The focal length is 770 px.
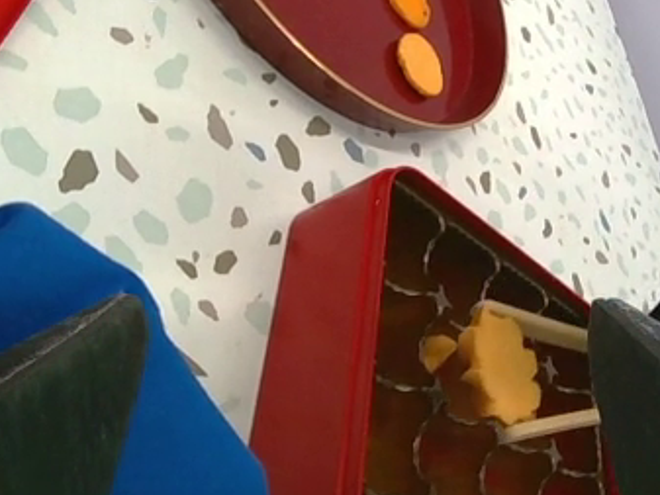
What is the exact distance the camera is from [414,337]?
0.320 metres

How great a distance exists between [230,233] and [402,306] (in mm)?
78

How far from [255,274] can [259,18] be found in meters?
0.119

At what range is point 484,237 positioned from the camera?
362 mm

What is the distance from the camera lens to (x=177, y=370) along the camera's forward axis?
20.2 cm

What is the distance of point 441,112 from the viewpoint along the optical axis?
47.4 centimetres

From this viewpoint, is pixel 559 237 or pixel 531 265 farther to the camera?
pixel 559 237

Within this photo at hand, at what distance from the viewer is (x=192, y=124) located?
0.329m

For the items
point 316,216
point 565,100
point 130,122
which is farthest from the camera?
point 565,100

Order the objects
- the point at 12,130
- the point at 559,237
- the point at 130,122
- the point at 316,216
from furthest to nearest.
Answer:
the point at 559,237 > the point at 316,216 > the point at 130,122 > the point at 12,130

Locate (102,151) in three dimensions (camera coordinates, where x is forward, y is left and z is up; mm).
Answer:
(293, 84, 36)

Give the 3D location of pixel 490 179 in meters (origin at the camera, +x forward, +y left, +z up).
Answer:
(0.501, -0.107, 0.046)

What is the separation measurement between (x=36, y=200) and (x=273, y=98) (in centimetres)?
13.8

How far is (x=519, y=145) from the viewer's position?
552 mm

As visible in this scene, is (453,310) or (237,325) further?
(453,310)

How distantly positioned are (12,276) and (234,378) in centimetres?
13.3

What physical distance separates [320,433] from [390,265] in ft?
0.281

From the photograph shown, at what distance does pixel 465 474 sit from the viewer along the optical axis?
31.9cm

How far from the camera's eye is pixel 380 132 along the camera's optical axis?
429mm

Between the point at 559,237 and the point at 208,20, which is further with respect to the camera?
the point at 559,237

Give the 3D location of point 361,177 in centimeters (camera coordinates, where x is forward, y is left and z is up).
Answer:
(40.1, -1.7, 3.7)

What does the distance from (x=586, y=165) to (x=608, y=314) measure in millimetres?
534

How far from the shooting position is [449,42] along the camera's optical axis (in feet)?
1.704
